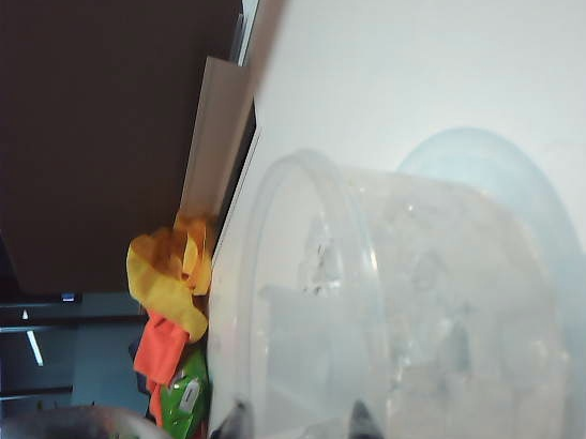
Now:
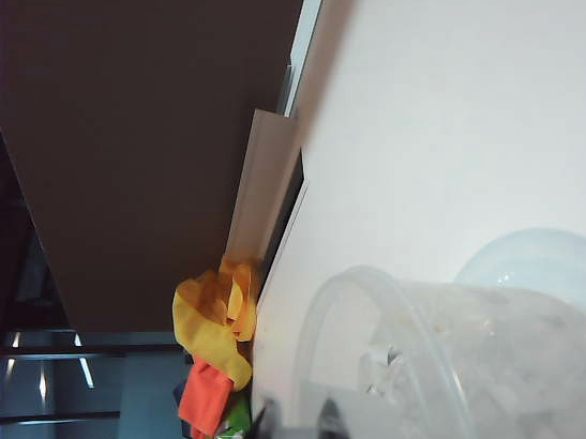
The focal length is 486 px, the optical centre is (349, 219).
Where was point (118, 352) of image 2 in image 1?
[68, 325]
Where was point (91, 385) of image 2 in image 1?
[40, 363]
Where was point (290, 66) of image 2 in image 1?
[243, 16]
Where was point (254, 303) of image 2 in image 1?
[209, 258]
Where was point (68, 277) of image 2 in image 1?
[15, 234]
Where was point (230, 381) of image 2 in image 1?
[186, 333]
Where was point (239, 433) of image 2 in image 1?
[195, 380]
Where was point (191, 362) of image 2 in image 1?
[146, 320]
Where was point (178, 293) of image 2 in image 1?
[132, 248]
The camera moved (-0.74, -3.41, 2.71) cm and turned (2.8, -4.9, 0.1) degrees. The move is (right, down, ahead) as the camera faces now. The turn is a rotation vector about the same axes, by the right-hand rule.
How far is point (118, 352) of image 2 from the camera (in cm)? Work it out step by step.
Match in image 1: (68, 325)
Lens distortion: small
Corrected for the turn = (68, 325) rotated by (-2.8, 4.9, -0.1) degrees = (118, 345)
Disparity in y = 345 - 352 = -7 px, too small to triangulate
Estimated depth ~ 304.9 cm
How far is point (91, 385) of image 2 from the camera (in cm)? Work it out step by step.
Match in image 1: (40, 363)
Lens distortion: small
Corrected for the turn = (40, 363) rotated by (-2.8, 4.9, -0.1) degrees = (92, 382)
Disparity in y = 382 - 385 = -3 px, too small to triangulate
Estimated depth ~ 455.9 cm
